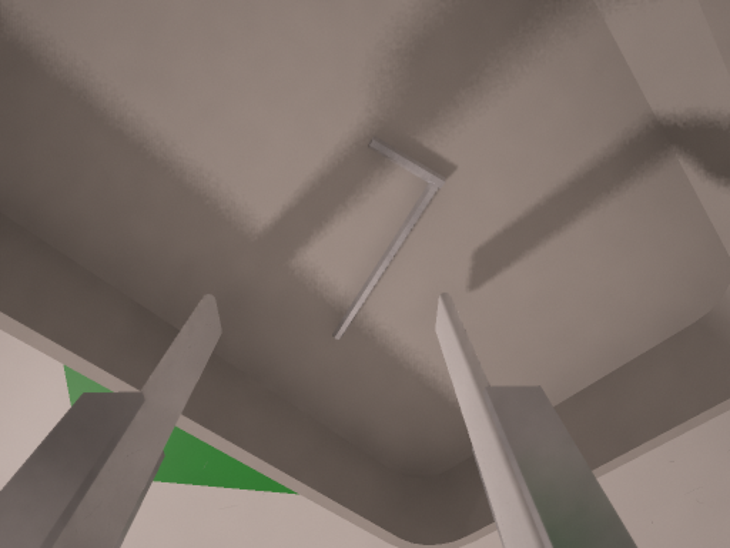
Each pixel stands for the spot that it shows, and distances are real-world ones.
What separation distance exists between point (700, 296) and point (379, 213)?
5.80 inches

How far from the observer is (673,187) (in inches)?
5.63

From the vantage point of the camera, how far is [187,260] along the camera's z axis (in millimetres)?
148

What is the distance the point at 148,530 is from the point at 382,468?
0.155m

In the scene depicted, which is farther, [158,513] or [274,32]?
[158,513]

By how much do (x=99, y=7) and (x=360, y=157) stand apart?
0.087 m

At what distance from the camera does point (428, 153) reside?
0.437ft

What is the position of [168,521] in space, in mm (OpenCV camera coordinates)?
(-120, 151, 232)

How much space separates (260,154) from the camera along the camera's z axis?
131 mm

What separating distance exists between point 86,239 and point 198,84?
73mm

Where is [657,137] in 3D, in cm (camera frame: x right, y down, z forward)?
(10.3, -4.8, 13.4)

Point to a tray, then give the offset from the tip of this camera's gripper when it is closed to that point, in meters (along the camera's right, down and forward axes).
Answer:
(301, 213), offset (-0.009, -0.038, -0.009)

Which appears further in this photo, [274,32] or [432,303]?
[432,303]

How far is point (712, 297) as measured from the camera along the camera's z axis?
16.7cm

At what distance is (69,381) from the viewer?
17.8cm

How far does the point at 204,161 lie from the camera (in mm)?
131

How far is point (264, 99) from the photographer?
4.84 inches

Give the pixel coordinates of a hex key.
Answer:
(402, 231)

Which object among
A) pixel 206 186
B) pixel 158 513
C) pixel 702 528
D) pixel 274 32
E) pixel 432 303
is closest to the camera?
pixel 274 32
